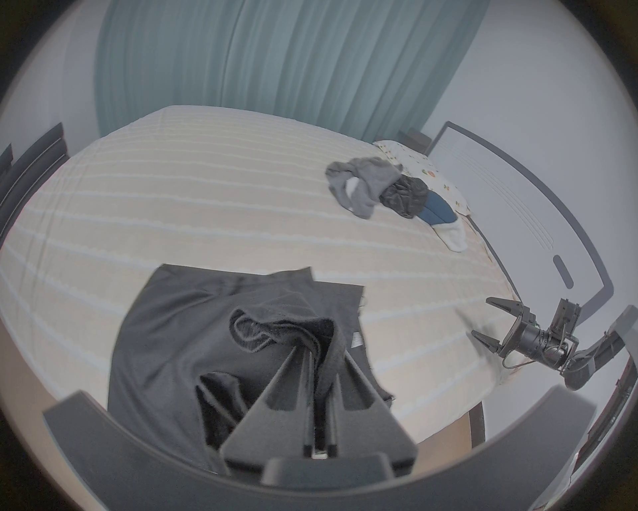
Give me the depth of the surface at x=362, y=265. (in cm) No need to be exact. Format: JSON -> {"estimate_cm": 32}
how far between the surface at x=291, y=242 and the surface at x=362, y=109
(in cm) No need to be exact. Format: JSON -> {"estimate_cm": 146}
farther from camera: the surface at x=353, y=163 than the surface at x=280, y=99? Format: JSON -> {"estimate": false}
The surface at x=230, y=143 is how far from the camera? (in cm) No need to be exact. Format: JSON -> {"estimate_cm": 48}
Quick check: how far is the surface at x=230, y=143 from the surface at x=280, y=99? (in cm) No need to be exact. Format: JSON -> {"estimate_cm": 96}
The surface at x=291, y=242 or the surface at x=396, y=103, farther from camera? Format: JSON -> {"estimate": "surface at x=396, y=103"}
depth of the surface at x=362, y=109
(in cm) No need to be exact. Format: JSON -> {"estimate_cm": 110}
